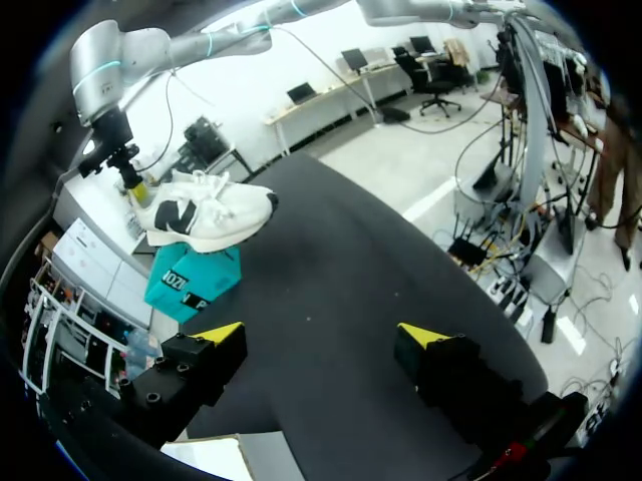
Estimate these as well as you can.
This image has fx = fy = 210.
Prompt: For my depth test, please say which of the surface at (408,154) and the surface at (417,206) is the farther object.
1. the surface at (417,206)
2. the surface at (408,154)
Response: 2. the surface at (408,154)

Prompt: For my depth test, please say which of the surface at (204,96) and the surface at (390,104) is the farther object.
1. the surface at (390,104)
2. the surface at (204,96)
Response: 1. the surface at (390,104)

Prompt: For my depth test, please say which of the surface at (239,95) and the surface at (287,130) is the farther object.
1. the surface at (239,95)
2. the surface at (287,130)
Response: 2. the surface at (287,130)

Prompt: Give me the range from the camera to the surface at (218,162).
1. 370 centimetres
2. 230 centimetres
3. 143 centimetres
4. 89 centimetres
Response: 2. 230 centimetres

